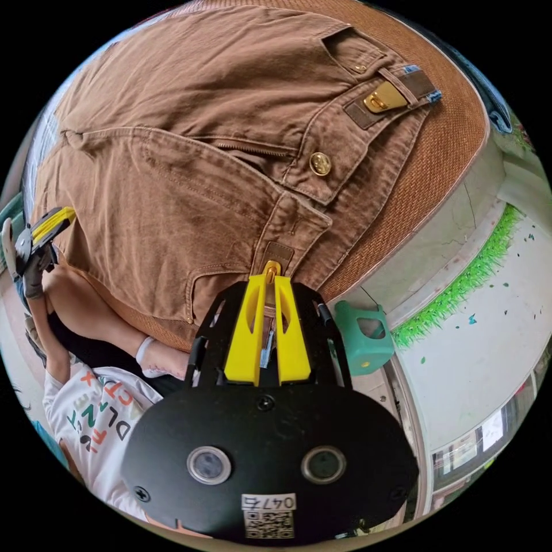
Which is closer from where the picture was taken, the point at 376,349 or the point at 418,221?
the point at 418,221

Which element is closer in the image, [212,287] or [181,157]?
[181,157]

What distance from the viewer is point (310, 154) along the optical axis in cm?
14.9

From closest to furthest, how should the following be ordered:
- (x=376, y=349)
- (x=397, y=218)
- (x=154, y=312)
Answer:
(x=397, y=218), (x=154, y=312), (x=376, y=349)

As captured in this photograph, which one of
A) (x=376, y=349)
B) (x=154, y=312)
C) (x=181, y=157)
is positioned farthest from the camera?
(x=376, y=349)

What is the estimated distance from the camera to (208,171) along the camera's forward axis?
0.529ft

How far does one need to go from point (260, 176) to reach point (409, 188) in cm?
22.3

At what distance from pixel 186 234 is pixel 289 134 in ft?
0.620

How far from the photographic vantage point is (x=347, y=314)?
3.946ft

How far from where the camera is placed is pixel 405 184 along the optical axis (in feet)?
0.567

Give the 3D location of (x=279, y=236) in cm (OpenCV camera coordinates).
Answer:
(0.2, -6.0, 21.5)

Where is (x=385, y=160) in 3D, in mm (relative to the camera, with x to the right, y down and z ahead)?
(144, -160, 153)

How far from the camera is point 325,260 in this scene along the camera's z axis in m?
0.237

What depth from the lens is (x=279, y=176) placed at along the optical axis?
17.9cm

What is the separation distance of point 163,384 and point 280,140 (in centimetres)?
76.3

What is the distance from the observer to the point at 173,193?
171 mm

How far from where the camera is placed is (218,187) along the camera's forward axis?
0.571 feet

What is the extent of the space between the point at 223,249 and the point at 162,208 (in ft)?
0.372

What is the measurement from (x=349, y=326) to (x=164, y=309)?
117.9cm

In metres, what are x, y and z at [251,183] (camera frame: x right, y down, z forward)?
(-0.032, -0.114, 0.170)

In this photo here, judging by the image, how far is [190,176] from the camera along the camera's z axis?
16.3cm

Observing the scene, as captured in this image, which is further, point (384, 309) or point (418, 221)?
point (384, 309)

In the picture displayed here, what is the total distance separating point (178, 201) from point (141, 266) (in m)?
0.170
